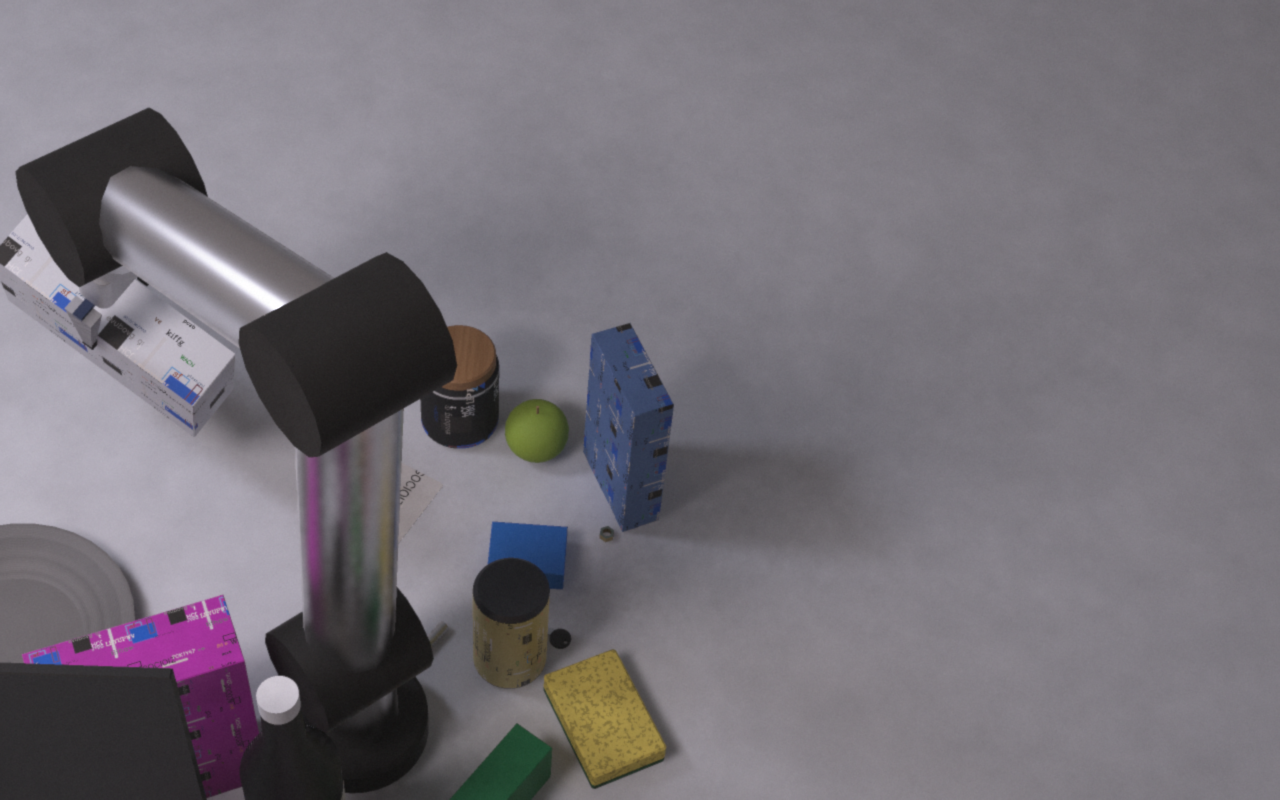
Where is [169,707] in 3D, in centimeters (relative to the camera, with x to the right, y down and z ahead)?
(-29.2, 19.1, 120.1)

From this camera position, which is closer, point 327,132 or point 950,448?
point 950,448

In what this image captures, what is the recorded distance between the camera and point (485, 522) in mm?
1841

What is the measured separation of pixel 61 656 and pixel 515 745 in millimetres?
382

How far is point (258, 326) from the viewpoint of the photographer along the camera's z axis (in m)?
1.184

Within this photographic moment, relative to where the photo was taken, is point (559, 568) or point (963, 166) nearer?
point (559, 568)

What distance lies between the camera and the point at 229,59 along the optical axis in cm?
219.5

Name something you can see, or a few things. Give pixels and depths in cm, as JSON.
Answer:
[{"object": "can", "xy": [510, 622], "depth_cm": 164.0}, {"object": "box", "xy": [125, 335], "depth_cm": 163.4}]

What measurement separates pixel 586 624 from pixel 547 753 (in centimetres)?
17.2

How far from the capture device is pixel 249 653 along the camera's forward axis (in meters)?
1.740

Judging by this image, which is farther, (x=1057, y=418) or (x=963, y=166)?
(x=963, y=166)

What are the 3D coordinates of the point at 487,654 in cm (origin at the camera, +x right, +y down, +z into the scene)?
(-13.3, 22.2, 169.4)

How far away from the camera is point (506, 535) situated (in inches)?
70.94

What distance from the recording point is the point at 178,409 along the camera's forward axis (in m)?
1.695

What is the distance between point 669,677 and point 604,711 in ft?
0.268

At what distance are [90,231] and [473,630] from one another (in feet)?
1.754

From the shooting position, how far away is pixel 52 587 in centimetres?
176.3

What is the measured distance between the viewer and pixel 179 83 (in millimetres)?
2167
